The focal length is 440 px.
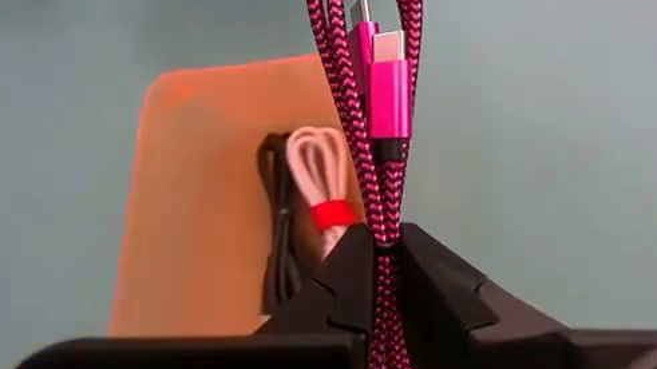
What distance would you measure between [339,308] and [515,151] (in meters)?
0.203

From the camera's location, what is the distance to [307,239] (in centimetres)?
24.5

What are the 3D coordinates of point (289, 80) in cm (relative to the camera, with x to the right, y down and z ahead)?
(-2.2, -6.0, 25.2)

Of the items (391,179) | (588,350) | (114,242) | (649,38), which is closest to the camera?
(588,350)

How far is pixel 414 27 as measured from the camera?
96mm

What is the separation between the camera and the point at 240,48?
0.316m

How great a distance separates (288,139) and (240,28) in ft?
0.383

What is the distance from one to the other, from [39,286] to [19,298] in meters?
0.020

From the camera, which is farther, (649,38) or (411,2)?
(649,38)

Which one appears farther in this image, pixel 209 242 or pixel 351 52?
pixel 209 242

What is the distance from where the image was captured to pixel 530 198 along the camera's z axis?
0.228 meters

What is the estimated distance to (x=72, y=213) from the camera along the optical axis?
33.5 cm

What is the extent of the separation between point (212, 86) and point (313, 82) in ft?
0.189

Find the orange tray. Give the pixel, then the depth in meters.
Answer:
(193,177), 0.263 meters

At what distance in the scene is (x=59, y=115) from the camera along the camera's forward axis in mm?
363

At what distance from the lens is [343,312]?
0.207 ft

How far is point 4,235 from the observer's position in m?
0.354

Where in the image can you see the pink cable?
(373, 95)

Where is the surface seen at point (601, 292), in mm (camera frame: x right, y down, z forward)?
(134, 53, 206)
